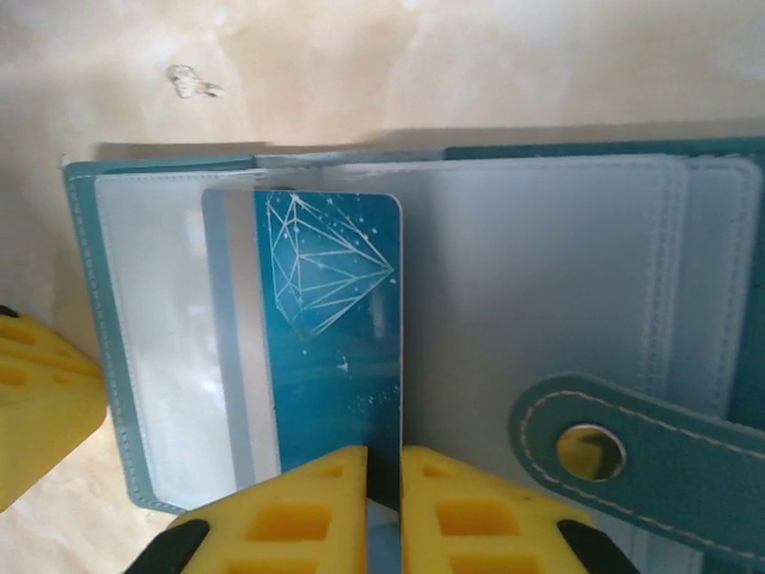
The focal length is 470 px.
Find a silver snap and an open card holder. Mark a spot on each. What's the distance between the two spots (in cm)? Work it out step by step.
Silver snap: at (591, 452), depth ≈ 8.1 cm
Open card holder: at (538, 287), depth ≈ 8.5 cm
Gap in the image plane ≈ 3.0 cm
Depth gap = 8.5 - 8.1 = 0.4 cm
Total distance = sqrt(gap in the image plane^2 + depth gap^2) = sqrt(3.0^2 + 0.4^2) = 3.0 cm
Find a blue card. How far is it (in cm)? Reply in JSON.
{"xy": [322, 347], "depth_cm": 9.4}
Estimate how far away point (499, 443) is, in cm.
9.6
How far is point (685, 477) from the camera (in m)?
0.075
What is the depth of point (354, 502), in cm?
6.8
